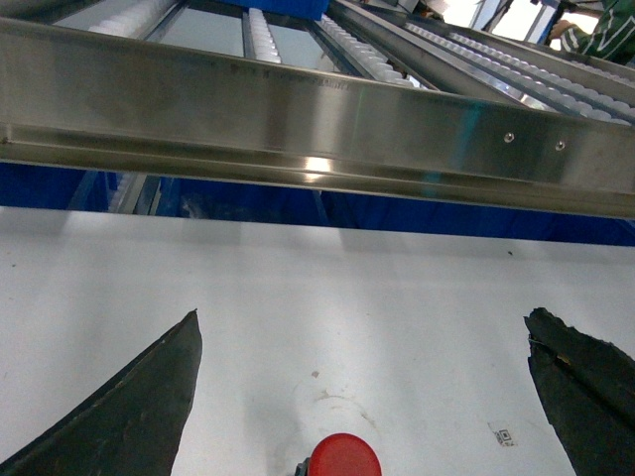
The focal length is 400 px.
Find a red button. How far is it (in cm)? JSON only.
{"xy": [342, 455], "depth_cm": 20.1}
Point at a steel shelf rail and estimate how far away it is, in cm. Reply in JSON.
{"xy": [91, 101], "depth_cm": 26.7}
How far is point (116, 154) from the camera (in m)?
0.30
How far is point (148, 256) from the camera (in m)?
0.35
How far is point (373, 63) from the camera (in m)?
0.50
